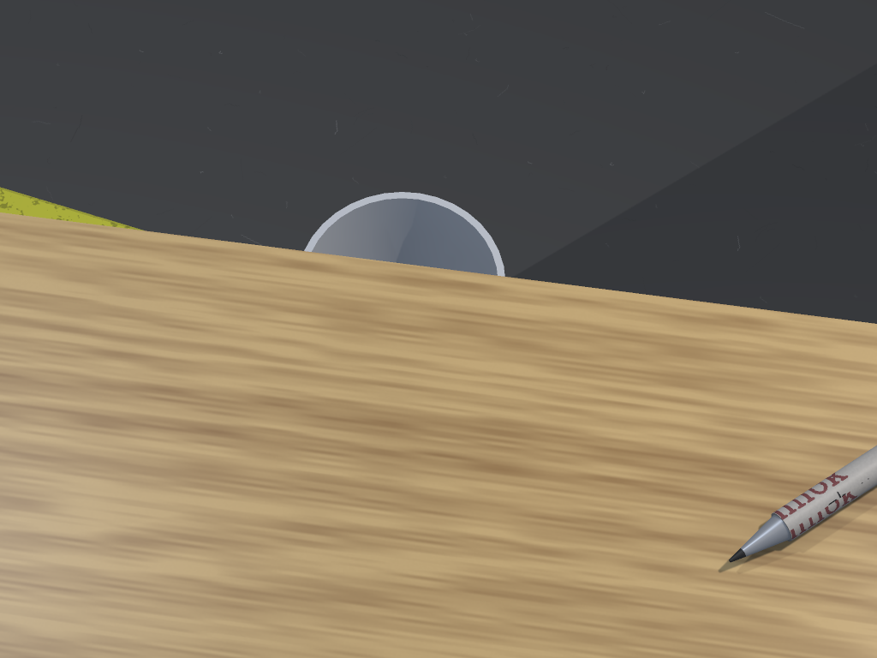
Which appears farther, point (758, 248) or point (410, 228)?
point (758, 248)

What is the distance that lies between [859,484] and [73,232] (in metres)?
0.268

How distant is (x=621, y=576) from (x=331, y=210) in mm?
1107

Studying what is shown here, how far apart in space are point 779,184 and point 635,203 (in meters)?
0.119

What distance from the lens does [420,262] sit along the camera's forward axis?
0.942 m

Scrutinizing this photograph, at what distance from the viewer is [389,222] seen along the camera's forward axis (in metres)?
0.920

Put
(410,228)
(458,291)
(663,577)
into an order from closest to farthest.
1. (663,577)
2. (458,291)
3. (410,228)

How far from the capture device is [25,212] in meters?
1.013

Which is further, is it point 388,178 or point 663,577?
point 388,178

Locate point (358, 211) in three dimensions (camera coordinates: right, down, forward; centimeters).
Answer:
(-3.3, -4.9, 90.7)

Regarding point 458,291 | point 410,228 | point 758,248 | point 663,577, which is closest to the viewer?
point 663,577

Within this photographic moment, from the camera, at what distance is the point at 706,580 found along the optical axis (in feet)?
2.187

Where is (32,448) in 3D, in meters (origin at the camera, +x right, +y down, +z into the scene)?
(-0.128, 0.038, 0.688)

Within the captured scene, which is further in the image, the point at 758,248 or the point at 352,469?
the point at 758,248

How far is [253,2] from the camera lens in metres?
1.844

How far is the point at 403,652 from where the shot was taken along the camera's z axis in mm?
657

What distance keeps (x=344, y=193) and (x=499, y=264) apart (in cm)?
87.6

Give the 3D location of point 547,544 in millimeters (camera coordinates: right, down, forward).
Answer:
(34, 66, 672)

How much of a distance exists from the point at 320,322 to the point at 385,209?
211mm

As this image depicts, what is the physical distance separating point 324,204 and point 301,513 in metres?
1.090

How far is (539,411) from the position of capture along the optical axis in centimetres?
69.2

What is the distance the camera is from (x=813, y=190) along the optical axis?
1.757 m

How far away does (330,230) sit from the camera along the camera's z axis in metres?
0.903
